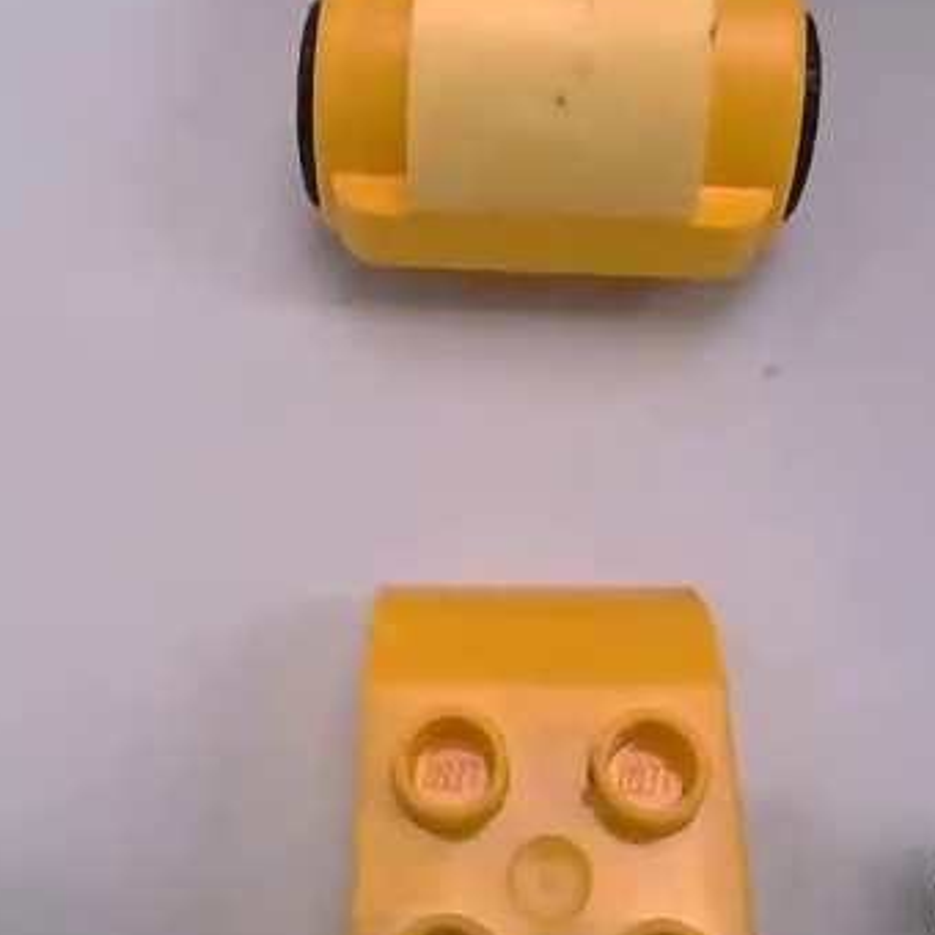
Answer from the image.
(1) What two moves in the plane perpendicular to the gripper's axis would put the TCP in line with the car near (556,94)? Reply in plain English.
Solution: Aligning the claw with the car near (556,94) in the gripper frame takes 1.2 cm to the right and 5.7 cm up.
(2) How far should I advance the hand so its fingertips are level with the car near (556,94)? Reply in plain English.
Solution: Projected onto the approach axis, the distance from the fingertips to the car near (556,94) comes to 4.9 cm.
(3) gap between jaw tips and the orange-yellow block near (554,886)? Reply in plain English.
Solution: Straight-line range from the fingertips to the orange-yellow block near (554,886): 1.4 cm.
